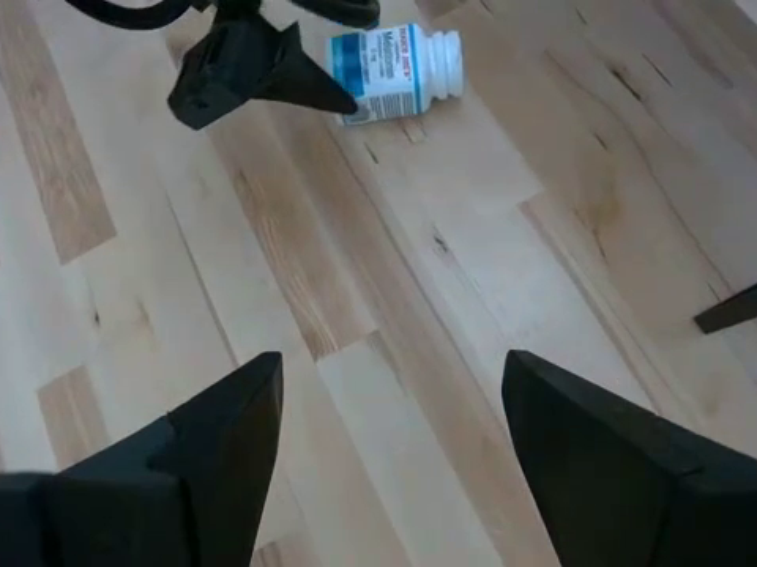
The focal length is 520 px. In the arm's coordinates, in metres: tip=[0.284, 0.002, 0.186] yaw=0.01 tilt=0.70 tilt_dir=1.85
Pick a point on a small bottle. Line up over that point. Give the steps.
Small bottle: pixel (396, 65)
Going straight down, the gripper lands at: (444, 426)
Gap right in the image ≈ -0.017 m
Gap up in the image ≈ 0.211 m
Image right, in the arm's axes = (cos(yaw), sin(yaw)) = (cos(0.01), sin(0.01)) = (1.000, 0.010)
Image up, in the arm's axes = (-sin(yaw), cos(yaw)) = (-0.010, 1.000)
Move = gap right * image right + gap up * image up = -0.017 * (1.000, 0.010) + 0.211 * (-0.010, 1.000) = (-0.019, 0.211) m
New position = tip + move = (0.284, 0.002) + (-0.019, 0.211) = (0.265, 0.213) m
Distance to move = sqrt((-0.019)^2 + 0.211^2) = 0.212 m
Lined up to begin with (within 0.02 m)? 0.212 >= 0.02, so no
